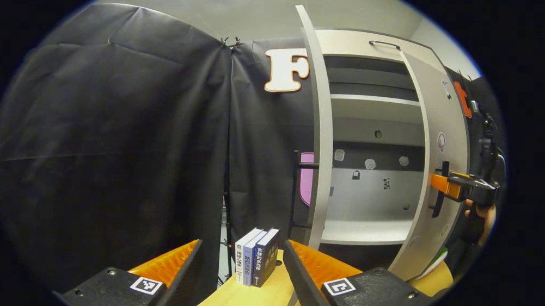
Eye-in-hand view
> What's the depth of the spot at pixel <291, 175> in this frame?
Roughly 76.9 cm.
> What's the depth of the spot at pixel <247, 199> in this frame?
Roughly 78.9 cm.
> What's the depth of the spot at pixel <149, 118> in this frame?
Roughly 42.2 cm.
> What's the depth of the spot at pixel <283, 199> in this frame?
Roughly 77.5 cm.
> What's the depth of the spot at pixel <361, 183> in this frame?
Roughly 62.8 cm.
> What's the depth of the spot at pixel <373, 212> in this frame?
Roughly 59.8 cm.
